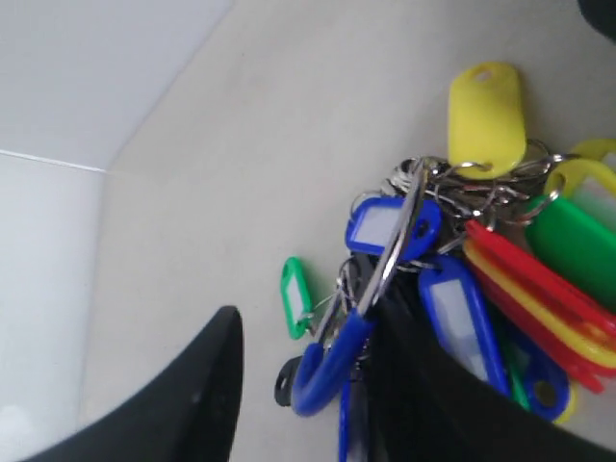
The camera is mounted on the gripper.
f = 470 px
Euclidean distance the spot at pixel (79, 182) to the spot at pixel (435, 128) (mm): 603
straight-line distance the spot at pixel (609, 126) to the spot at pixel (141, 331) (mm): 386
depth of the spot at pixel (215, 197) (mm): 347
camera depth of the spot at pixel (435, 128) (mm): 186
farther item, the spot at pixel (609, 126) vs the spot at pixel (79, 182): spot at pixel (79, 182)
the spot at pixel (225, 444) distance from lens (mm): 103
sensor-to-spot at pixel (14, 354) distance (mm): 559
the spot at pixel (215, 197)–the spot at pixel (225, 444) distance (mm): 256
